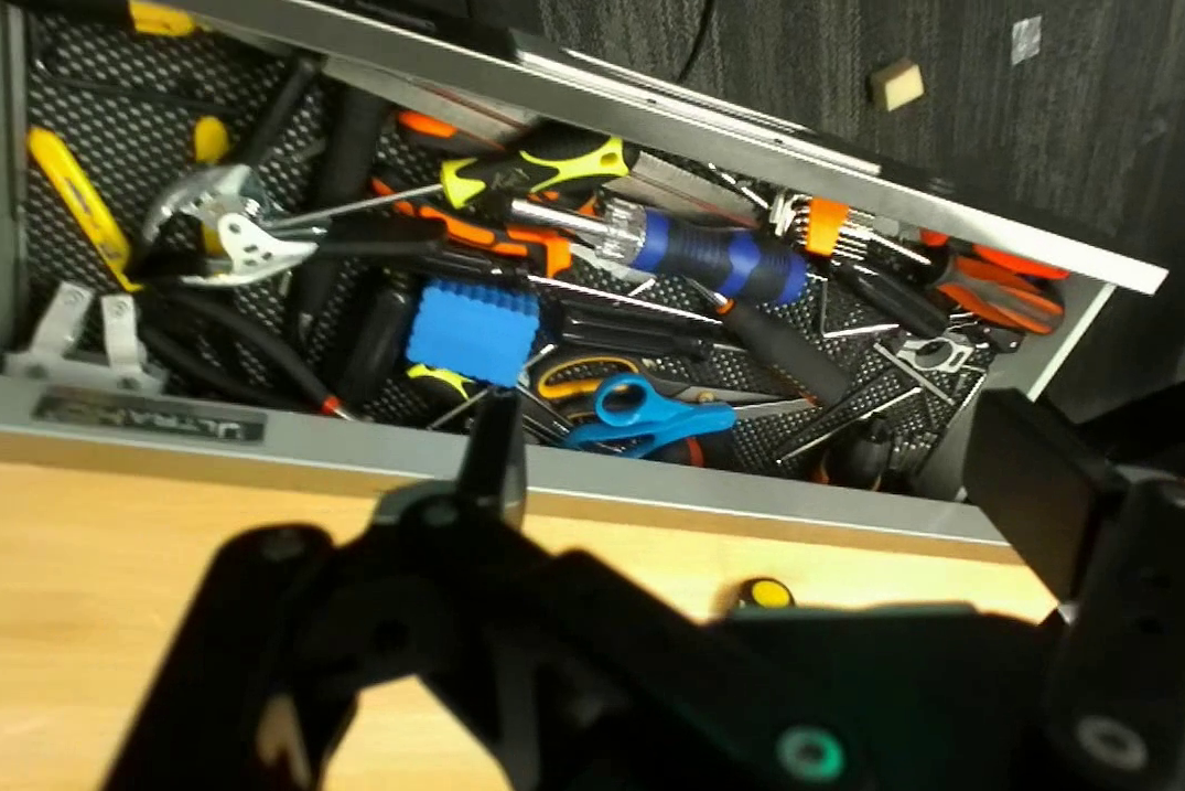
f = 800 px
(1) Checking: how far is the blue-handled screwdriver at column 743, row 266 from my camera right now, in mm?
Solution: Somewhere near 448 mm.
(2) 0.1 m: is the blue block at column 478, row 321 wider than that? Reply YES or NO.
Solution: NO
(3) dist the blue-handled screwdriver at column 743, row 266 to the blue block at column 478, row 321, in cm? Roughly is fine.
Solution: About 15 cm, straight-line.
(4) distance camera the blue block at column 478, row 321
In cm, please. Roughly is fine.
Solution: 43 cm from the camera.
